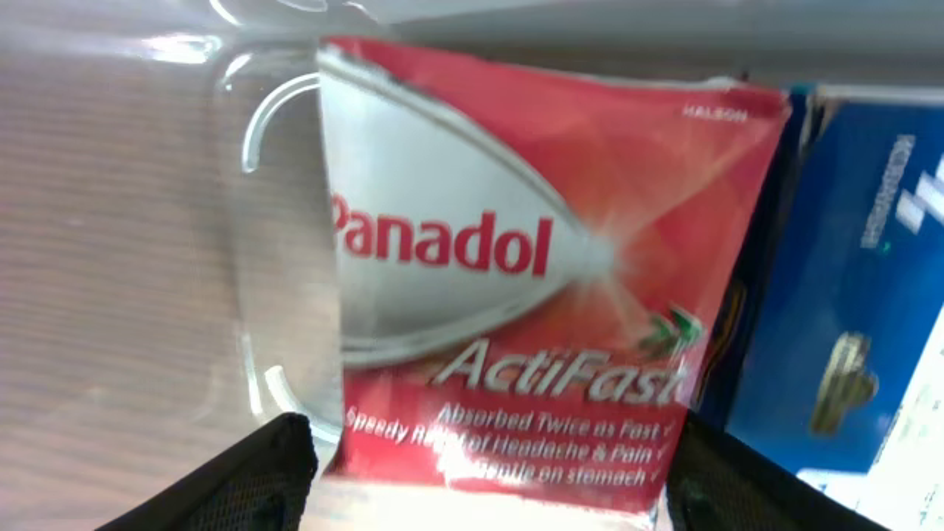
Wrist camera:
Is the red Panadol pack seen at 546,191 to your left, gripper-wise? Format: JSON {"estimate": false}
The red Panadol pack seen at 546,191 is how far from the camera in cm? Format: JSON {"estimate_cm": 7.0}
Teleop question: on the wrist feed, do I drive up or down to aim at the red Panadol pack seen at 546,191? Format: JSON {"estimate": "up"}
